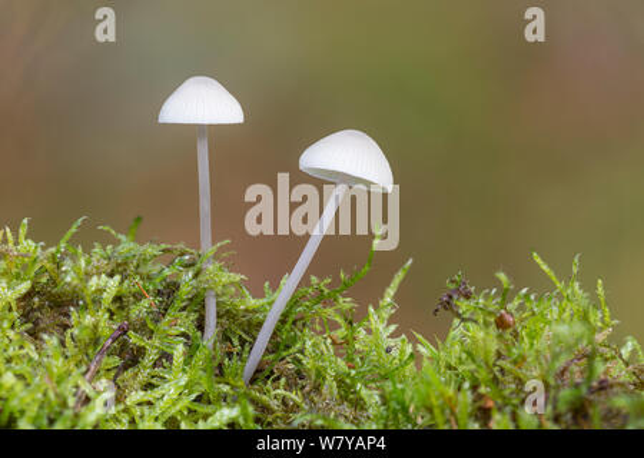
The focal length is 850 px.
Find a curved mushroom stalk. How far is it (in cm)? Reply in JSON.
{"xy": [292, 281], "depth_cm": 9.5}
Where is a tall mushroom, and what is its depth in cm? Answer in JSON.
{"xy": [202, 113], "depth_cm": 9.4}
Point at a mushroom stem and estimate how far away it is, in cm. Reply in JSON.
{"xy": [206, 228], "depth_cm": 10.1}
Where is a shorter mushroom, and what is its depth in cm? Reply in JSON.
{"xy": [341, 171], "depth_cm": 9.0}
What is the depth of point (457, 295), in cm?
9.1
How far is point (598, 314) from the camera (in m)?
0.095
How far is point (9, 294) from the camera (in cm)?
9.3
